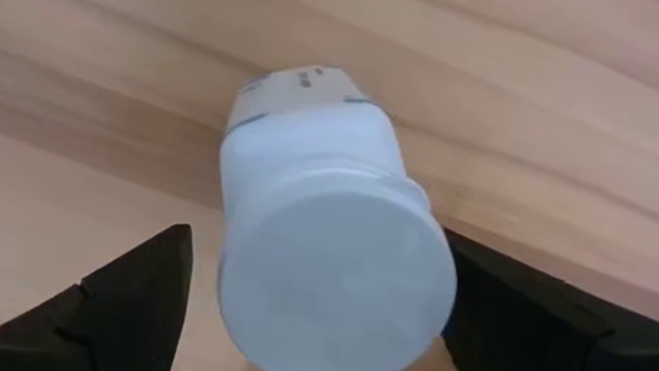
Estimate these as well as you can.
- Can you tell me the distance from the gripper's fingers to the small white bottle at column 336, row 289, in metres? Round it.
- About 0.03 m from the small white bottle at column 336, row 289.
